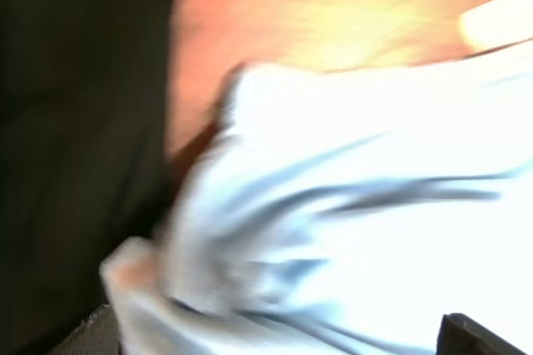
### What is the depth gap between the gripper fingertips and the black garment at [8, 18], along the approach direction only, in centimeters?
8.8 cm

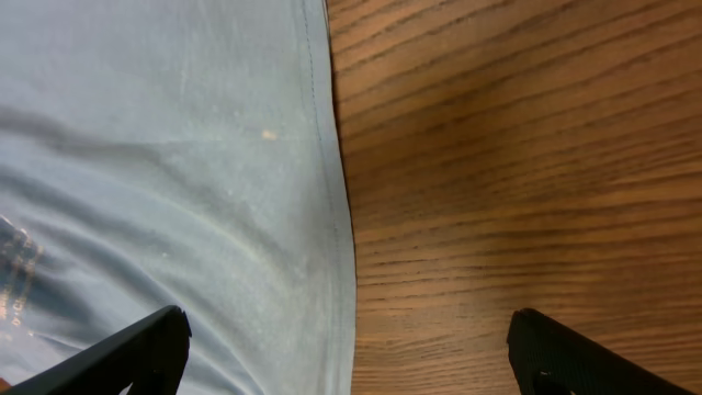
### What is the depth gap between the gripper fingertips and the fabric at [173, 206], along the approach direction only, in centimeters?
11.7 cm

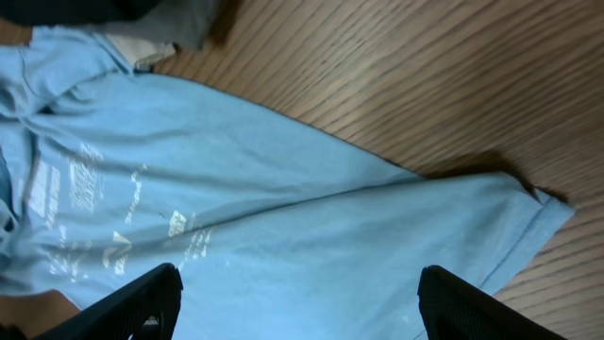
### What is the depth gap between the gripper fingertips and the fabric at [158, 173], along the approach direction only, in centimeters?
21.8 cm

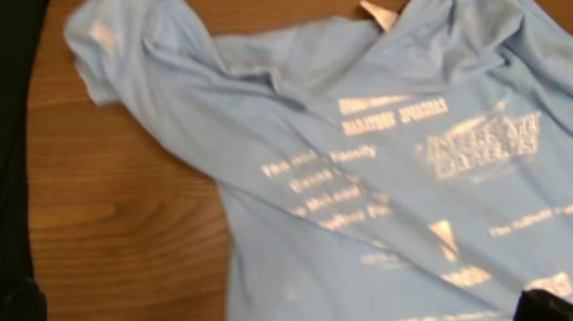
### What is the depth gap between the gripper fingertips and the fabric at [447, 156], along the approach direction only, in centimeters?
31.1 cm

